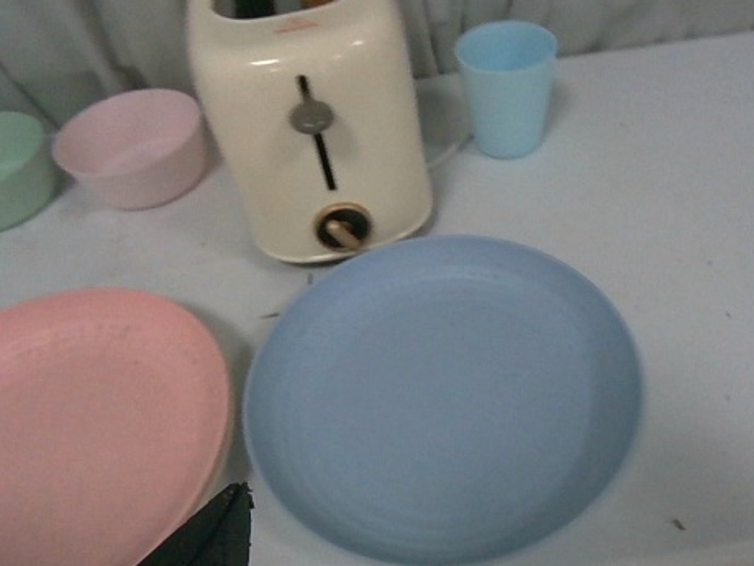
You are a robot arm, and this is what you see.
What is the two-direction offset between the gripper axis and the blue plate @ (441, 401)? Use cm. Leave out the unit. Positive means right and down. (-0.7, 15.4)
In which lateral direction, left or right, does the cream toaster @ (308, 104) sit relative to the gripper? left
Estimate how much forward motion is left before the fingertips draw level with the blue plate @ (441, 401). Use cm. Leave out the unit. 24.0
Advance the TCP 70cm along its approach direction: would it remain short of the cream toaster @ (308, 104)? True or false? false
